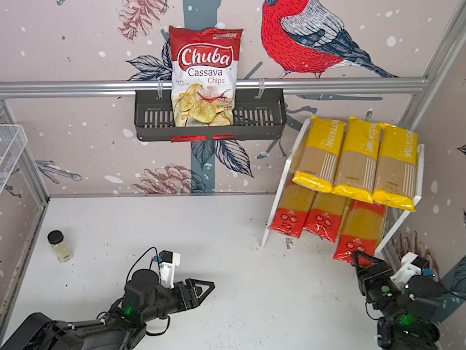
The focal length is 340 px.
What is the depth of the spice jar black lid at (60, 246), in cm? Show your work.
Actual size ≈ 11.1 cm
Edge pixels: (51, 230), (69, 261)
Apparent size = √((69 - 51)² + (261 - 230)²) = 36 px
Depth = focal length · actual size / apparent size = 340 · 11.1 / 36 = 104.8 cm
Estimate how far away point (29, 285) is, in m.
1.006
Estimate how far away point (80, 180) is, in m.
1.229
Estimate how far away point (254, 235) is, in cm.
112.9
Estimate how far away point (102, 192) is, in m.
1.269
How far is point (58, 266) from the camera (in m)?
1.052
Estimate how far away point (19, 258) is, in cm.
112.5
